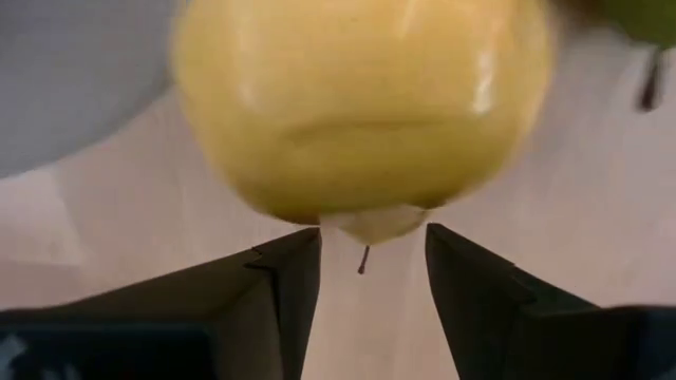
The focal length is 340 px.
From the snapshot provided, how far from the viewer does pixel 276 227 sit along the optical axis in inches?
5.58

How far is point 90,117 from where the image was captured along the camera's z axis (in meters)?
0.125

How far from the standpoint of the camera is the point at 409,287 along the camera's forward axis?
0.501 ft

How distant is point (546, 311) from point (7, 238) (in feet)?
0.656

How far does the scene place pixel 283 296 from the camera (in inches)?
2.70

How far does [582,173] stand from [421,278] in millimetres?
75

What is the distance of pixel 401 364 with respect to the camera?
0.566 ft

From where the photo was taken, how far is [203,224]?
0.142 meters

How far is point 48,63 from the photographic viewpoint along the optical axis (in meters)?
0.117

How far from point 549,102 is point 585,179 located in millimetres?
36

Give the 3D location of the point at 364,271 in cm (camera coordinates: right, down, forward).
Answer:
(1.1, 3.6, 15.0)

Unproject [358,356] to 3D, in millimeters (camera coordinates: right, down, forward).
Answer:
(9, 83, 171)

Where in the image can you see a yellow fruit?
(363, 106)

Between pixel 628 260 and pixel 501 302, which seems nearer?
pixel 501 302

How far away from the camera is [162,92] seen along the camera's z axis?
120 mm

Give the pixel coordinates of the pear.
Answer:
[623, 13]

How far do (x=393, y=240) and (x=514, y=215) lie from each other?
0.163 feet

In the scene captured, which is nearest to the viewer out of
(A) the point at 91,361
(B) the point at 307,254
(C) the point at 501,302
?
(A) the point at 91,361

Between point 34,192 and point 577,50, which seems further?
point 34,192
